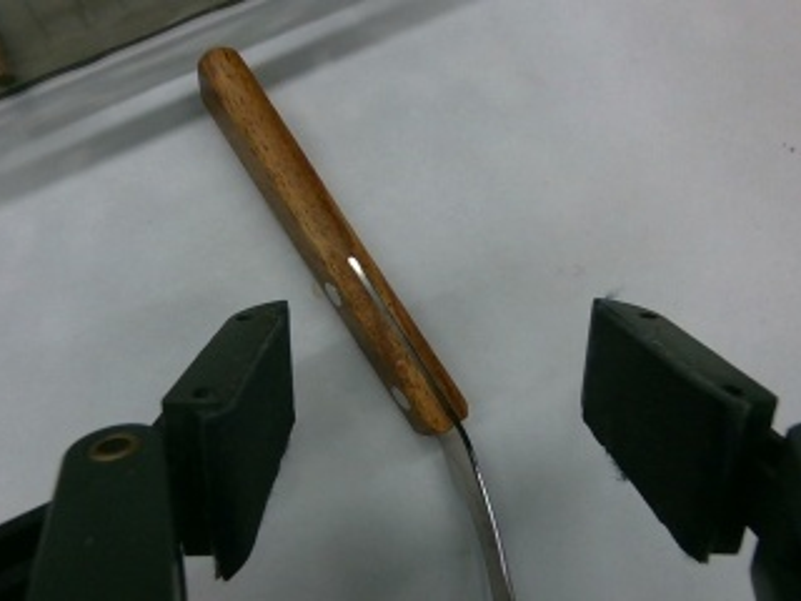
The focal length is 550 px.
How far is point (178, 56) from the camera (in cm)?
13.7
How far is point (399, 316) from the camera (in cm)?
11.6
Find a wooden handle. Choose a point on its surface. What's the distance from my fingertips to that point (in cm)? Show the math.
Where the fingertips would meet: at (441, 336), depth ≈ 11.4 cm
Wooden handle: at (386, 331), depth ≈ 11.5 cm
Ahead = object depth - fingertip depth = 11.5 - 11.4 = 0.1 cm
Right of the fingertips ≈ -1.1 cm
Down from the fingertips ≈ -0.1 cm
Distance = √(ahead² + right² + down²) = √(0.1² + (-1.1)² + (-0.1)²) = 1.1 cm
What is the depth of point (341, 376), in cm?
12.5
